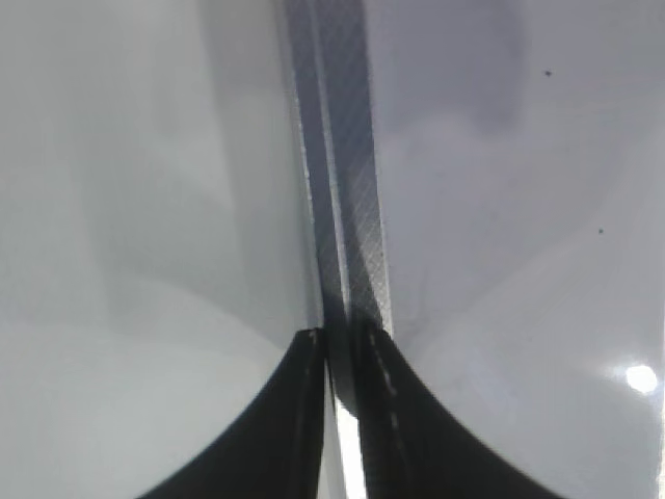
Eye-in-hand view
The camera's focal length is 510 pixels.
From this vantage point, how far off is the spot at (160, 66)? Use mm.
Around 100 millimetres.
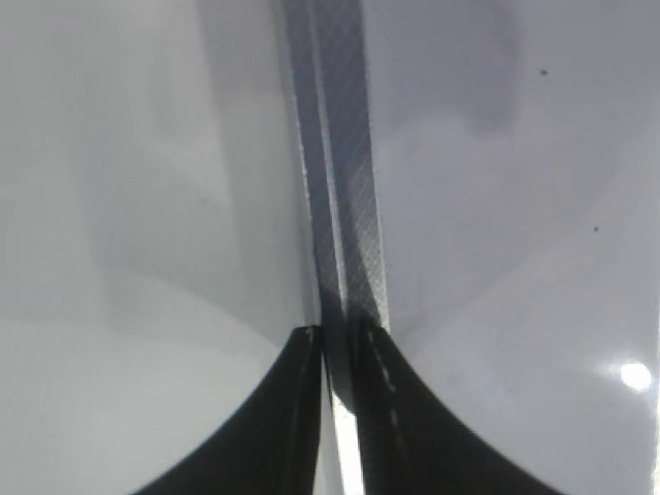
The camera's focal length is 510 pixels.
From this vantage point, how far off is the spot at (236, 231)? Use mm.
Around 112 millimetres.
